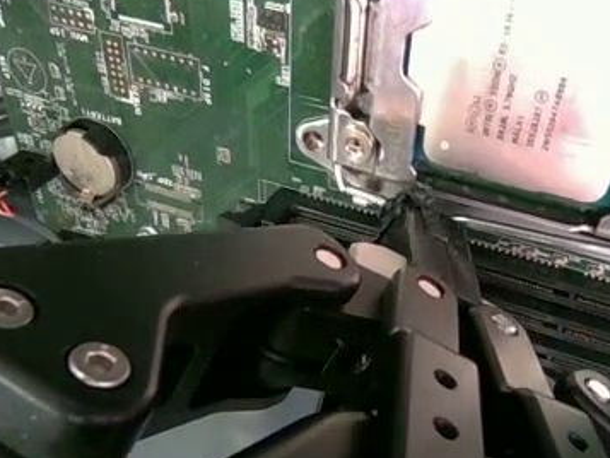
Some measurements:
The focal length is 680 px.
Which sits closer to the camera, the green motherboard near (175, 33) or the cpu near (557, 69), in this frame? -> For the green motherboard near (175, 33) versus the cpu near (557, 69), closer to the camera is the cpu.
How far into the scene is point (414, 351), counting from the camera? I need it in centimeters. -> From the viewpoint of this photo, point (414, 351) is 9.6cm away.
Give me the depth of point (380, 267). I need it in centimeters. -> From where the picture was taken, point (380, 267) is about 12.8cm away.
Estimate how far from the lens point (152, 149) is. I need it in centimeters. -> Looking through the camera, point (152, 149) is about 18.9cm away.
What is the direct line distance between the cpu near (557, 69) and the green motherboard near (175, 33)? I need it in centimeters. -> Straight-line distance, the cpu near (557, 69) to the green motherboard near (175, 33): 8.9cm.
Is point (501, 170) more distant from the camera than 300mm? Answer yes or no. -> No.
